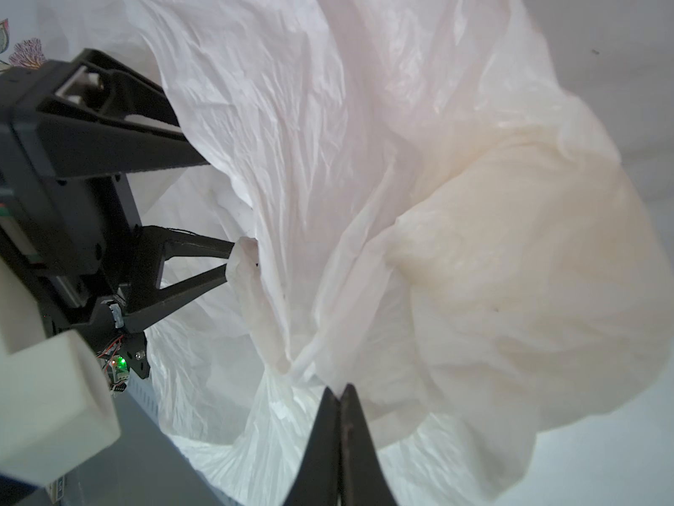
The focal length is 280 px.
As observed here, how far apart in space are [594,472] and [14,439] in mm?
246

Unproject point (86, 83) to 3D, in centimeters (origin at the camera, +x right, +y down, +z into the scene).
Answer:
(-9.9, -6.3, 10.8)

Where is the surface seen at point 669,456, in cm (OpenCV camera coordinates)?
(16.3, 9.3, 14.3)

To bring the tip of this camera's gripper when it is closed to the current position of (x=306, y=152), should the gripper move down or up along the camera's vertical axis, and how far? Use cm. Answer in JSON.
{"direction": "up", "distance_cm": 7.9}

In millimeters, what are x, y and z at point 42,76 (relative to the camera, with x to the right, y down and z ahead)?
(-109, -61, 102)

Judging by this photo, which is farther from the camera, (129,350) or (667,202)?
(129,350)

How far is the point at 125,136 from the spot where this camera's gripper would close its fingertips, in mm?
115

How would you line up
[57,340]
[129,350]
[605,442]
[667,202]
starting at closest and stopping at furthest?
1. [57,340]
2. [667,202]
3. [605,442]
4. [129,350]

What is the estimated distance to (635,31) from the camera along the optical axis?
5.19 inches

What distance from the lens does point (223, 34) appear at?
0.092m

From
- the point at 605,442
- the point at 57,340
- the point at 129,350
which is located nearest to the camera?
the point at 57,340

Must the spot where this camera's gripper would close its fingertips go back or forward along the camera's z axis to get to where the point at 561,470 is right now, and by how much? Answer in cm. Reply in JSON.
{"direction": "forward", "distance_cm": 6.9}

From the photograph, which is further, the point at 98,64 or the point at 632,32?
the point at 632,32

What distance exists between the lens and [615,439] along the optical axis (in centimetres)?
15.3

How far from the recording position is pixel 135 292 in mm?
164

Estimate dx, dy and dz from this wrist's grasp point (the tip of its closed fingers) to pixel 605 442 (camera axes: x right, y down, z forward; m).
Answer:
(0.144, 0.048, 0.058)

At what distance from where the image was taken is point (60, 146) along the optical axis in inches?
3.71

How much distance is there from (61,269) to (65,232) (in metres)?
0.023

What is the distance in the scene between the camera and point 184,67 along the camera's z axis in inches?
3.80

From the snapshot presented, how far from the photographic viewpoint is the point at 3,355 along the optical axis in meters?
0.083

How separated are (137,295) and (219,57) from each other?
0.435 ft

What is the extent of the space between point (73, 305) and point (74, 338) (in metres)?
0.070

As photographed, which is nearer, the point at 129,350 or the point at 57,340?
the point at 57,340

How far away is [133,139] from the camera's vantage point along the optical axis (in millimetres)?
102

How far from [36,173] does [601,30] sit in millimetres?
252

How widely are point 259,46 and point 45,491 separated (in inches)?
6.47

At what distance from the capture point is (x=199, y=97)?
9.7cm
